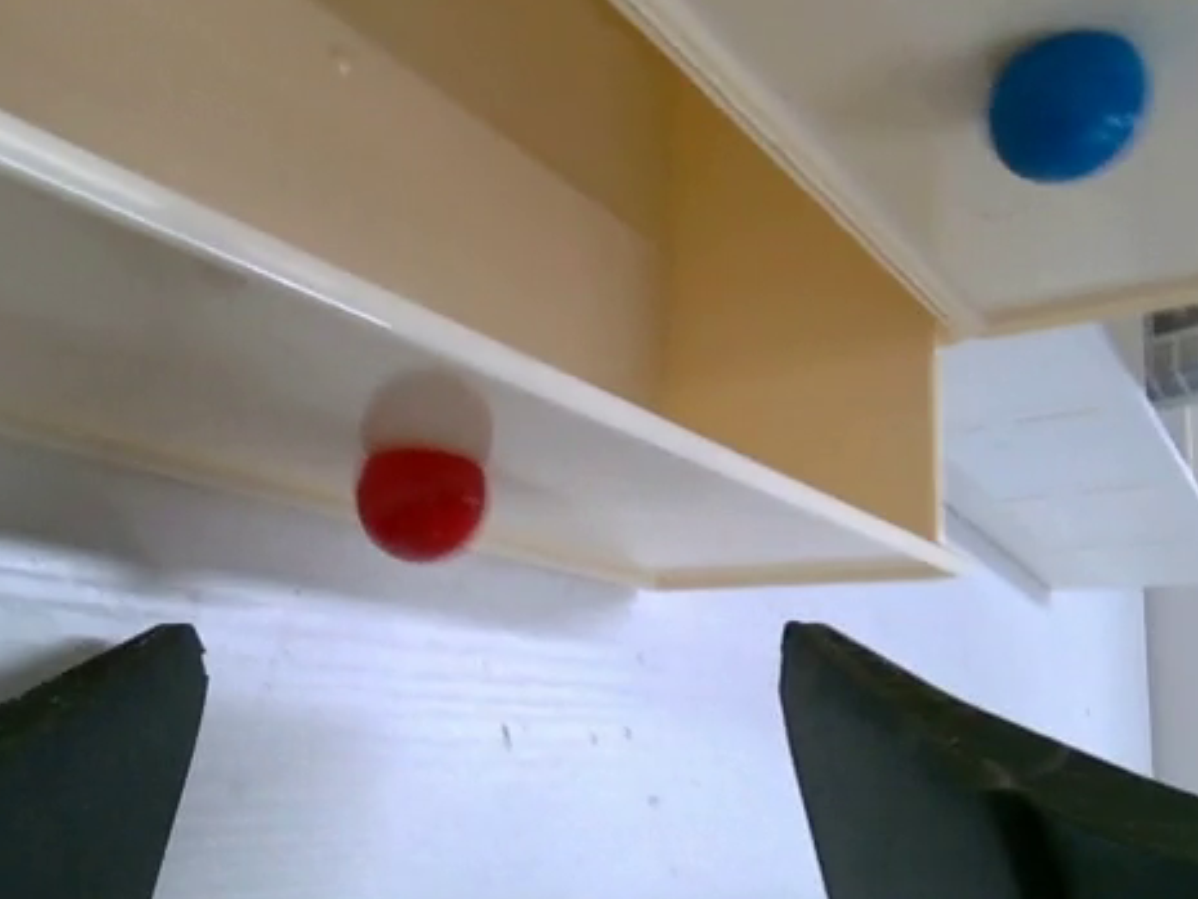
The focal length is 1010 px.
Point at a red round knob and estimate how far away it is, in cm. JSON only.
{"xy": [421, 495], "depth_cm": 14.5}
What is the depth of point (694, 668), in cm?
27.2
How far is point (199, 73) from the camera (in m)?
0.164
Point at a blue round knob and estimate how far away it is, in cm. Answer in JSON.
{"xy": [1073, 94], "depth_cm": 12.7}
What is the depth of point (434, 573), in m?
0.203
